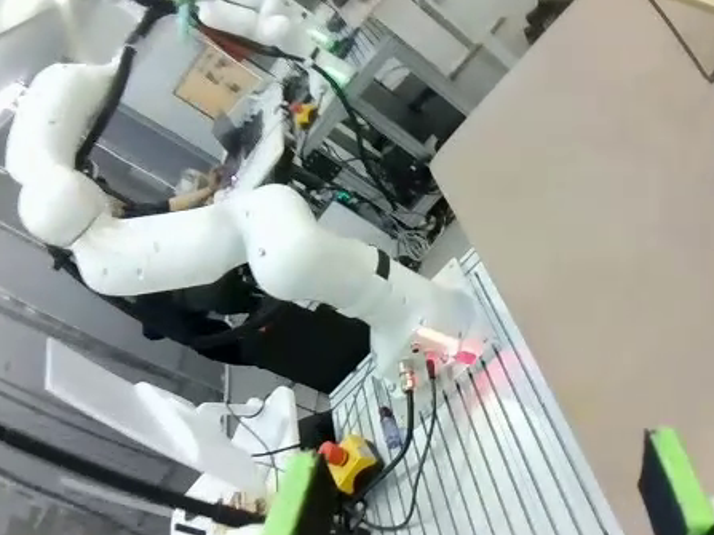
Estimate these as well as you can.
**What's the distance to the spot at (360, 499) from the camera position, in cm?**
93.4

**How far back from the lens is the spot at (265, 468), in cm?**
99.8

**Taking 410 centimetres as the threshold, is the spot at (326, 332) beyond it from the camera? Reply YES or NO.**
NO

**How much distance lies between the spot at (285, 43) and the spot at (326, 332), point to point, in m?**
1.161

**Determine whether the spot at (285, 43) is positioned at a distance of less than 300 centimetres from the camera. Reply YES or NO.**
YES

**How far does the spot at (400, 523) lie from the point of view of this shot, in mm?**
817

